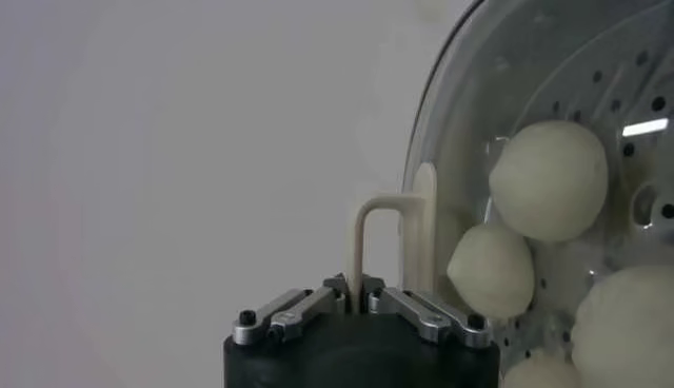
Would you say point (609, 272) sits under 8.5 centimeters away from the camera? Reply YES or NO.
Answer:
NO
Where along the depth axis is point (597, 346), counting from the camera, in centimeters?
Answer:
14.4 centimeters
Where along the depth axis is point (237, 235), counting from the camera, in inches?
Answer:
19.6 inches
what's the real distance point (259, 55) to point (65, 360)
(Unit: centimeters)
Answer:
50.1 centimeters
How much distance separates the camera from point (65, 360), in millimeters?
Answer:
465 millimeters
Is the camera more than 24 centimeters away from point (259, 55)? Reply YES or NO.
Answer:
YES
